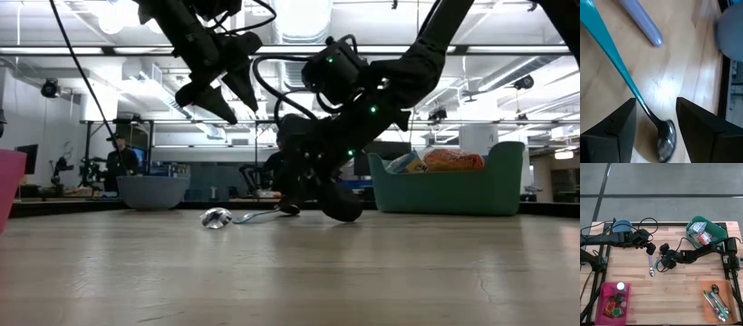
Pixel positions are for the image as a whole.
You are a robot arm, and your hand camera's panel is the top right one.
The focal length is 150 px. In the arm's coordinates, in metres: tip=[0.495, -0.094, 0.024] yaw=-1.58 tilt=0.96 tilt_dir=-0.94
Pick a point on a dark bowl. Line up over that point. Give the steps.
Dark bowl: pixel (665, 138)
Where the gripper would land: (629, 105)
Offset right in the picture ≈ 0.037 m
Offset up in the picture ≈ -0.032 m
Picture right, in the arm's axes = (cos(yaw), sin(yaw)) = (cos(-1.58), sin(-1.58)) = (-0.009, -1.000)
Picture up, in the arm's axes = (-sin(yaw), cos(yaw)) = (1.000, -0.009)
Move = offset right × picture right + offset up × picture up = 0.037 × (-0.009, -1.000) + (-0.032) × (1.000, -0.009) = (-0.032, -0.037) m
Goal = tip + move = (0.495, -0.094) + (-0.032, -0.037) = (0.463, -0.131) m
Distance to move = √((-0.032)² + (-0.037)²) = 0.049 m
Already lined up (within 0.02 m)? 0.049 ≥ 0.02, so no
